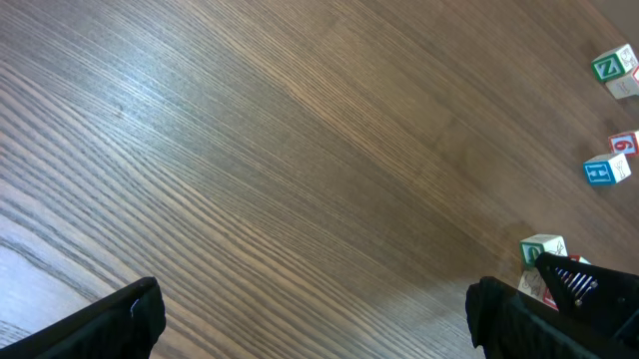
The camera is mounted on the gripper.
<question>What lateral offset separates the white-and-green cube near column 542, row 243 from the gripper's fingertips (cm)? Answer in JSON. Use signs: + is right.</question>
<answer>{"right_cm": 23.8}</answer>
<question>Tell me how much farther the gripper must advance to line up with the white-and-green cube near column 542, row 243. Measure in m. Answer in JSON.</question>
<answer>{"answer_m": 0.209}</answer>
